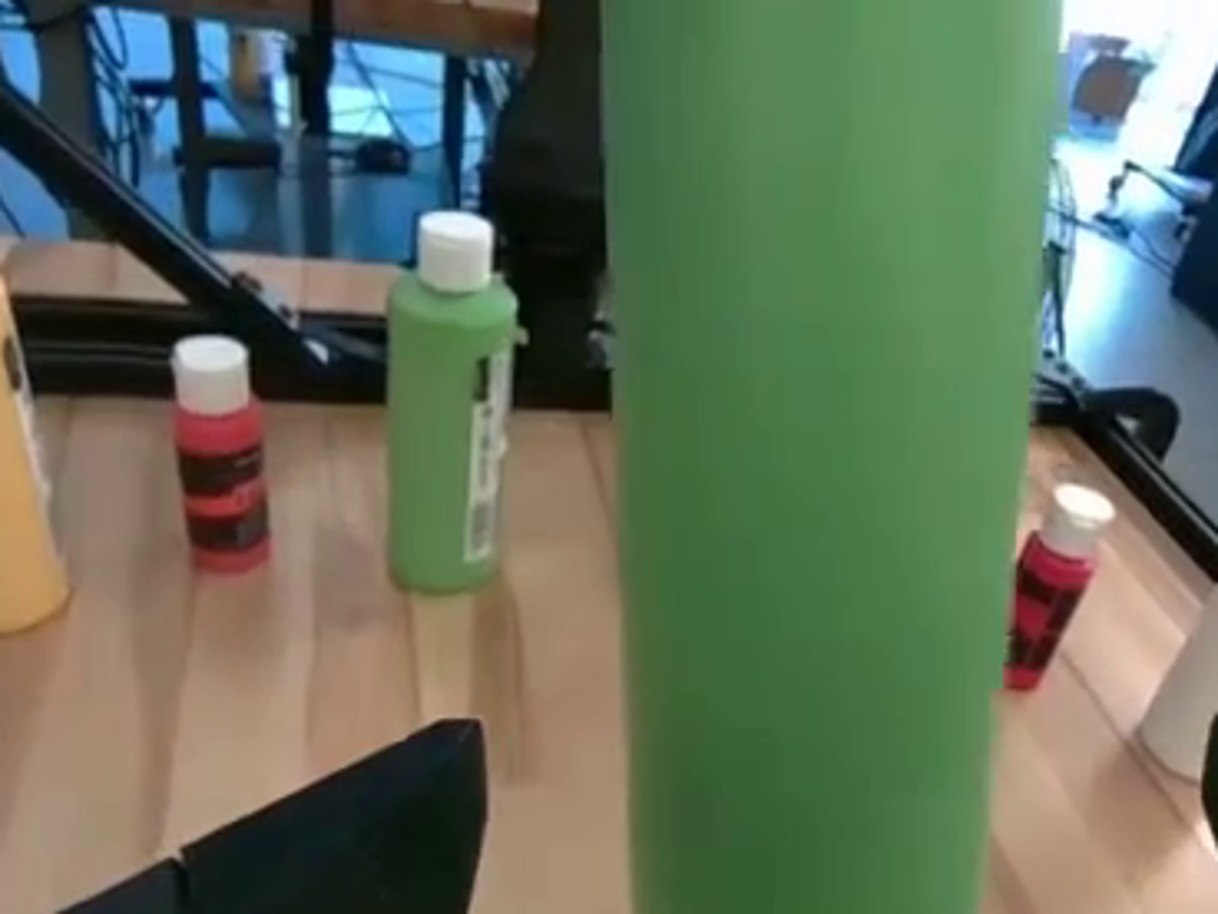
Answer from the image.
**Question:** For a two-finger grasp, how wide is the green bottle at (451, 299) (cm)?
**Answer:** I'd estimate 4.8 cm.

**Question:** What distance separates the small orange-red bottle at (216, 399) from the camera (cm)?
**Answer:** Maybe 42.0 cm.

**Question:** What size is the green bottle at (451, 299) along its longest edge (cm)?
**Answer:** Roughly 16.2 cm.

**Question:** Please tell me how long the small orange-red bottle at (216, 399) is. In cm, please.
**Answer:** Estimated 10.0 cm.

